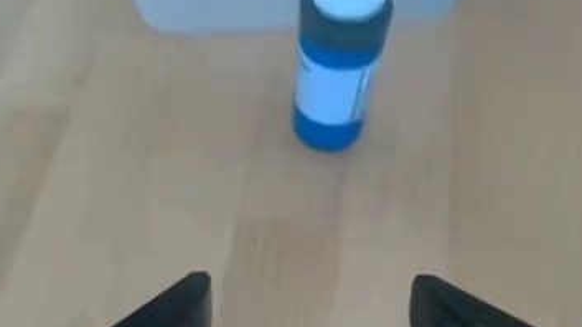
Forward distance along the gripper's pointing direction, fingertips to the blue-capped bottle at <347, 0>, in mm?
100 mm.
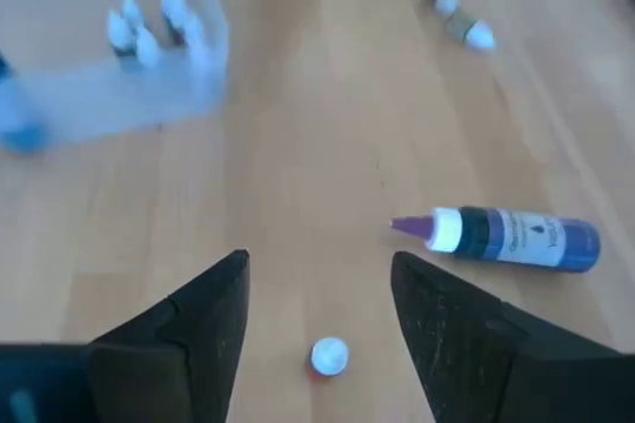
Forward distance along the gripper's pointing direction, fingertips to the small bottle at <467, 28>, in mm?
290 mm.
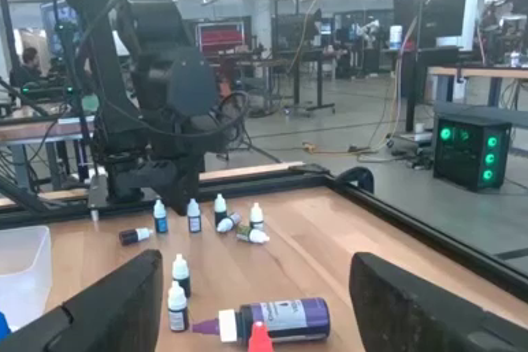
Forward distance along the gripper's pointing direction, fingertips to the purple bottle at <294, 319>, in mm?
224 mm.
